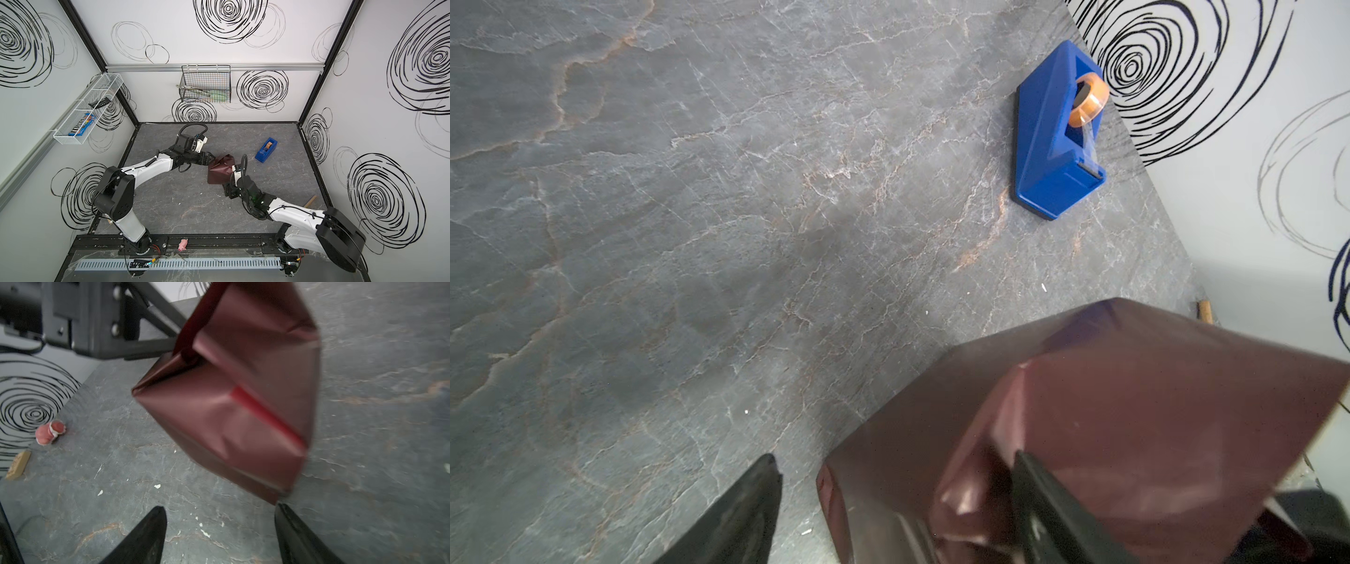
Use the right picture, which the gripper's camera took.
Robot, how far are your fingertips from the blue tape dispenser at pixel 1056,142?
30.7 centimeters
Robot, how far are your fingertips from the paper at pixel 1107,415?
6.4 centimeters
